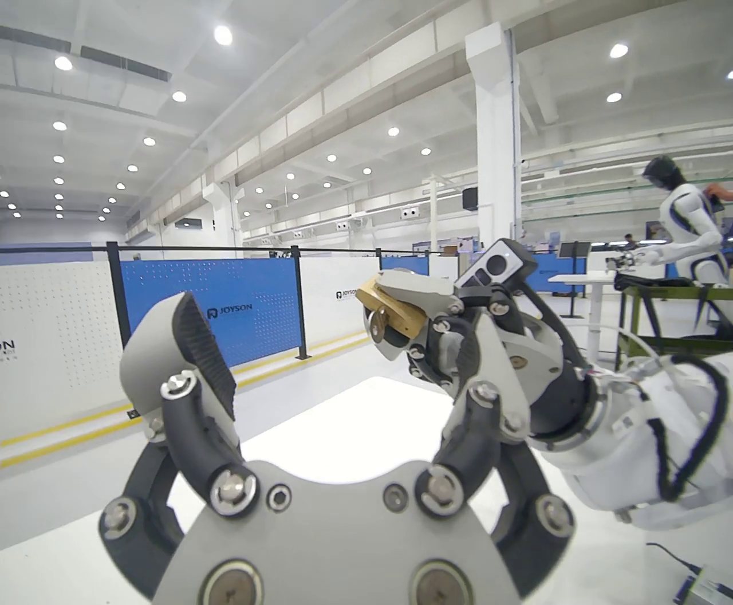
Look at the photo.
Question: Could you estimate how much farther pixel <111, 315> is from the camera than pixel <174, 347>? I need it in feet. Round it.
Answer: Roughly 5ft

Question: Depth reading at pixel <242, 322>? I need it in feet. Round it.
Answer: Roughly 8ft

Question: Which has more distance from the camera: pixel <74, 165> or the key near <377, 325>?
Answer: Pixel <74, 165>

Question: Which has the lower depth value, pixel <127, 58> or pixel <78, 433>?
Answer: Pixel <78, 433>

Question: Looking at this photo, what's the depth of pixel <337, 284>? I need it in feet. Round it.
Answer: Roughly 10ft

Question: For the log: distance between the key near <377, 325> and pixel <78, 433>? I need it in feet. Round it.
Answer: Roughly 8ft

